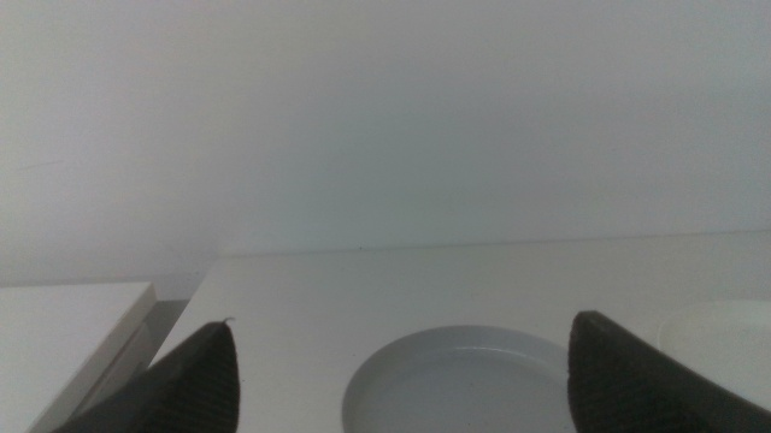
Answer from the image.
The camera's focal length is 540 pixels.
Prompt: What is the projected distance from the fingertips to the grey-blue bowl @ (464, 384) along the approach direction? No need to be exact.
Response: 25 cm.

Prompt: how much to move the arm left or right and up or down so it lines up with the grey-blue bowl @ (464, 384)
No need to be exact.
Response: Right 6 cm, down 20 cm.

